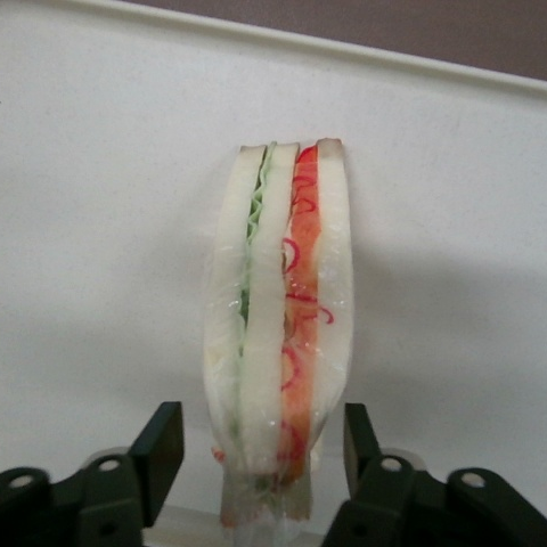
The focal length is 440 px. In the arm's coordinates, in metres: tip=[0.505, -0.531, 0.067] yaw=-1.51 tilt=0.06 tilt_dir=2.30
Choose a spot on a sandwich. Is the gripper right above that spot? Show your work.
Sandwich: at (277, 329)
Where the gripper would land: (265, 420)
Offset right in the picture ≈ 0.005 m
Offset up in the picture ≈ 0.037 m
Picture right, in the arm's axes = (cos(yaw), sin(yaw)) = (cos(-1.51), sin(-1.51)) = (0.061, -0.998)
Picture up, in the arm's axes = (-sin(yaw), cos(yaw)) = (0.998, 0.061)
Move = offset right × picture right + offset up × picture up = 0.005 × (0.061, -0.998) + 0.037 × (0.998, 0.061) = (0.037, -0.003) m
New position = tip + move = (0.505, -0.531) + (0.037, -0.003) = (0.542, -0.534) m
Length of the move = √(0.037² + (-0.003)²) = 0.037 m
Lined up (within 0.02 m)? 0.037 ≥ 0.02, so no
